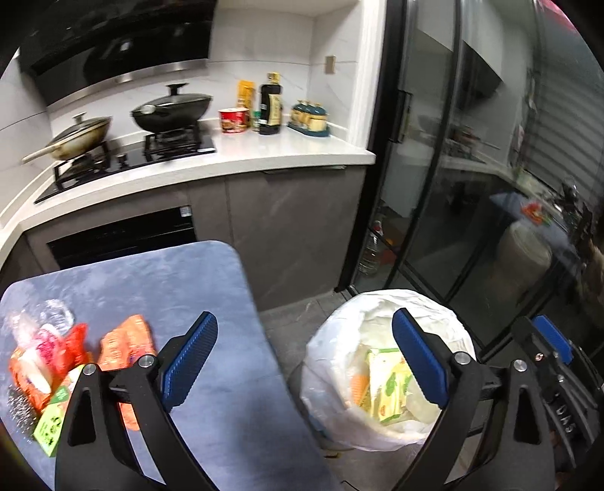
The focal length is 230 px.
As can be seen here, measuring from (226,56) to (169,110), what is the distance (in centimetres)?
52.7

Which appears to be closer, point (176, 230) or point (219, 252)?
point (219, 252)

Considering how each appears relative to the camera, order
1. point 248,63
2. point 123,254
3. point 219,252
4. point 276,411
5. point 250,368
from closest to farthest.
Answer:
point 276,411 < point 250,368 < point 219,252 < point 123,254 < point 248,63

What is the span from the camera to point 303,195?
784 mm

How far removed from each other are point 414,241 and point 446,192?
22.7 cm

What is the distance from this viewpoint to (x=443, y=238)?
0.644 meters

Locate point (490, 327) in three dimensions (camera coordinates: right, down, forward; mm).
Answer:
(579, 255, 509)

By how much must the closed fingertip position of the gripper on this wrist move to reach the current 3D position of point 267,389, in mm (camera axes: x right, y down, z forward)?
(-41, 131, 97)

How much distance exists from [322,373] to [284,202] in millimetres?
596

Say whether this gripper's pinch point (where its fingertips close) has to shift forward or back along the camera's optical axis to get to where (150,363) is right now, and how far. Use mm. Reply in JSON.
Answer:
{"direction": "back", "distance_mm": 68}

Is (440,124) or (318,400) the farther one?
(440,124)

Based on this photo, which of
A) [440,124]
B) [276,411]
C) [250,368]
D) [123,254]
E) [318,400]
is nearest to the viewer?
[276,411]

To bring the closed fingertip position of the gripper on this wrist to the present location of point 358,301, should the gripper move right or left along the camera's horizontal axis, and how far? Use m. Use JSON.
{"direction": "right", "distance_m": 0.082}

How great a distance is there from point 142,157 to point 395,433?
930 mm

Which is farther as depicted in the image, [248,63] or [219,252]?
[248,63]

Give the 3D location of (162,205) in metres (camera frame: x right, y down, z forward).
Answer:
(-0.413, -0.116, 0.586)

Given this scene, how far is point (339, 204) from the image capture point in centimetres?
87.8

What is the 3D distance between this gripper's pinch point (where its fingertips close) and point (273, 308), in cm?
103.8

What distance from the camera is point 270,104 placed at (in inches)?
31.27

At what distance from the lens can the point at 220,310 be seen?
30.5 cm

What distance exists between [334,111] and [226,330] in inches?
38.25

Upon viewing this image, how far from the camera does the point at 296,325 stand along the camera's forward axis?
112.0cm

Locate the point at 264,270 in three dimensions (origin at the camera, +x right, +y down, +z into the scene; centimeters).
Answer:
(-15.8, 10.5, 93.1)

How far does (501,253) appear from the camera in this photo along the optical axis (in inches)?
18.16

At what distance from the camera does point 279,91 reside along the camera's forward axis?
2.582 ft

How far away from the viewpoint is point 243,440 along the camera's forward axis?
0.173 meters

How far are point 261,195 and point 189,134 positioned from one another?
16.22 inches
